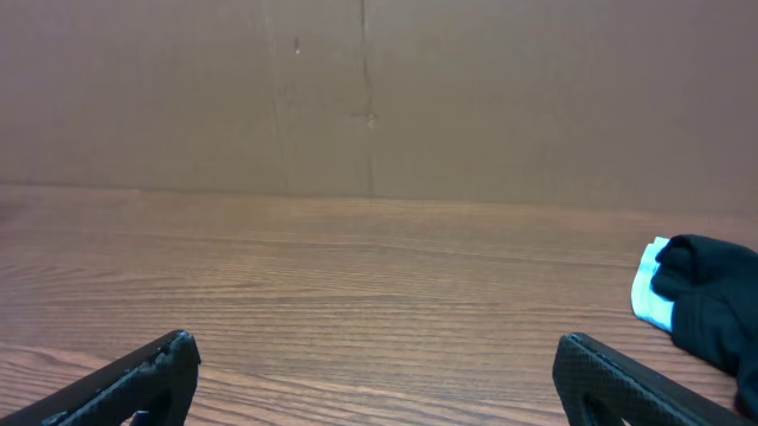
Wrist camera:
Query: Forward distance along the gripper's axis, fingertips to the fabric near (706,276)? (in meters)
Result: The fabric near (706,276) is 0.252 meters ahead.
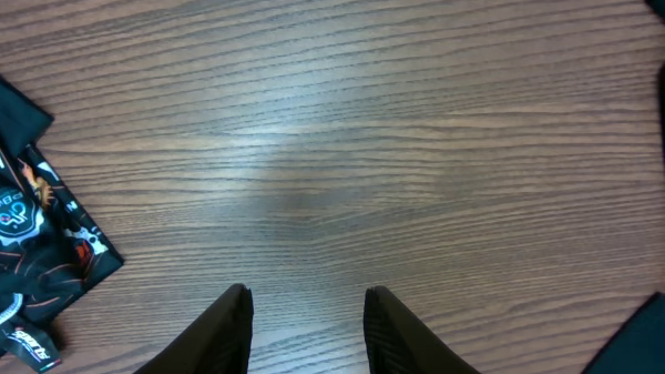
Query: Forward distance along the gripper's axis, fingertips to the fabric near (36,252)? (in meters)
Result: The fabric near (36,252) is 0.137 meters ahead.
